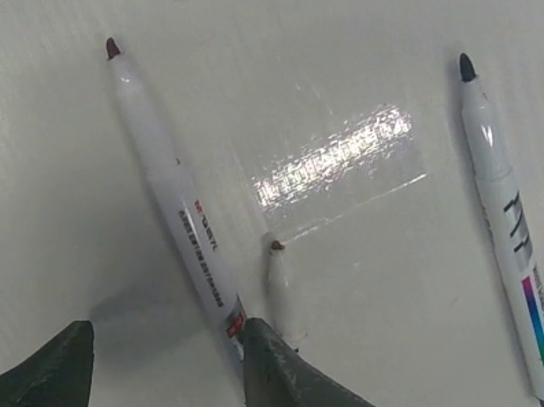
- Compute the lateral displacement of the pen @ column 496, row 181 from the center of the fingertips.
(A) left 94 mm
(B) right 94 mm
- (B) right 94 mm
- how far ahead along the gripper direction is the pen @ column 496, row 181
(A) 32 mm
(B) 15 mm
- (A) 32 mm
